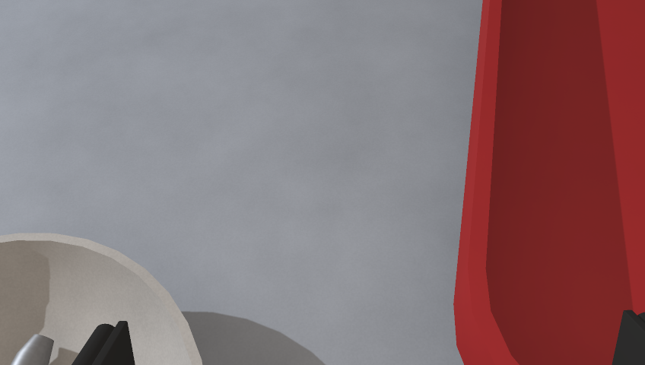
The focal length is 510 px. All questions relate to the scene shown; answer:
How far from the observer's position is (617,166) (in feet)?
0.70

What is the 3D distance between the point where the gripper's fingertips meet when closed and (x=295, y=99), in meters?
0.17

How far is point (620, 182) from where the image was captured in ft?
0.69

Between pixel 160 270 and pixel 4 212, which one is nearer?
pixel 160 270

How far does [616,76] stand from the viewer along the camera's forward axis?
9.70 inches

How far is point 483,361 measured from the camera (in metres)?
0.15

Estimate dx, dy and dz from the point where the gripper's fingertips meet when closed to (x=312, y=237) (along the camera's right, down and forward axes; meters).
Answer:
(-0.015, -0.014, 0.099)

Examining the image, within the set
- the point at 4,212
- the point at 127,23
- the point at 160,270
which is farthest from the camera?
the point at 127,23

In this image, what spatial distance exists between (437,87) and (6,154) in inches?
8.25

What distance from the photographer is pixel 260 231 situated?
0.21 metres

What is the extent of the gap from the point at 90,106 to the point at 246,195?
103 mm

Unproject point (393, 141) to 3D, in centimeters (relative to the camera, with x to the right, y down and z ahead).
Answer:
(3.3, -1.9, 23.4)

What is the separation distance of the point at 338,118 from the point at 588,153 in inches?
4.38

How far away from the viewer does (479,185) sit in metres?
0.18

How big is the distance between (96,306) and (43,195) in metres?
0.07

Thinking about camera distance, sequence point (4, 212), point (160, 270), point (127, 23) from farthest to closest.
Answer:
point (127, 23) > point (4, 212) > point (160, 270)

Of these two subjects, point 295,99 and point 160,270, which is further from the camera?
point 295,99

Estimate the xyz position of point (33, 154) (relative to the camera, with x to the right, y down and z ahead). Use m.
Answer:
(-0.136, -0.013, 0.241)

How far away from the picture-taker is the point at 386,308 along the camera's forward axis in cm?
18.6

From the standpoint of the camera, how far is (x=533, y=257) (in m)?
0.19

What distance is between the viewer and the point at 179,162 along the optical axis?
0.23 metres

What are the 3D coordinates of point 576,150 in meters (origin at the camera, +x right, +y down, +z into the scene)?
(0.110, -0.014, 0.221)

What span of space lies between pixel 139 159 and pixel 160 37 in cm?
8.9

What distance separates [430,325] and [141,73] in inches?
7.66
